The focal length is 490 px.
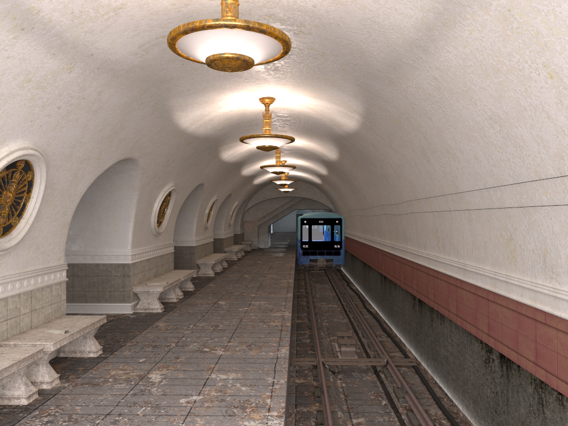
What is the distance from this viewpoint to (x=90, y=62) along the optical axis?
5.09m

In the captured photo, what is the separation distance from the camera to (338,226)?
22.7 m

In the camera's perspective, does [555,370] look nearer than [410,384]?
Yes

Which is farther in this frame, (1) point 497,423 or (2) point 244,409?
(1) point 497,423

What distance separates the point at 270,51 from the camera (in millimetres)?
3997

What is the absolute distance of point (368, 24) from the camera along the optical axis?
15.9ft

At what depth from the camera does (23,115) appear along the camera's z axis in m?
4.89

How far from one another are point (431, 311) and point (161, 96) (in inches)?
234

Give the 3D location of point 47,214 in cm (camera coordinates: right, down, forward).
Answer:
(-300, 2, 626)

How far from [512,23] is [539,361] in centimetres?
317

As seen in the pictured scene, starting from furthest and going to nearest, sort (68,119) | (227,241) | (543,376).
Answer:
(227,241) > (68,119) > (543,376)

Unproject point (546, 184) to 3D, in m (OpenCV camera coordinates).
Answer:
(2.27, -0.24, 4.27)

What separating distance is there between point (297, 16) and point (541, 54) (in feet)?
8.53

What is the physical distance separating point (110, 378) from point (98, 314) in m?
4.14

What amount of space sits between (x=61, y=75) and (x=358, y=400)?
6.45 metres

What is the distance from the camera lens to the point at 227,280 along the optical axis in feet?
48.0

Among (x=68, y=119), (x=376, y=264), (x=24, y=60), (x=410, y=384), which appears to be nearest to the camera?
(x=24, y=60)

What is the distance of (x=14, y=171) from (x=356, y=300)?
13276mm

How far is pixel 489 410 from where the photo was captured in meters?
6.24

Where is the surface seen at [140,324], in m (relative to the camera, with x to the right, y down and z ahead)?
(-2.52, 1.94, 8.60)

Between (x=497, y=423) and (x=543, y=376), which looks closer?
(x=543, y=376)

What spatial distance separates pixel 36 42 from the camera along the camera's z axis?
13.9 ft

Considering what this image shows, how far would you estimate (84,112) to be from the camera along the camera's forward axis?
5.83m
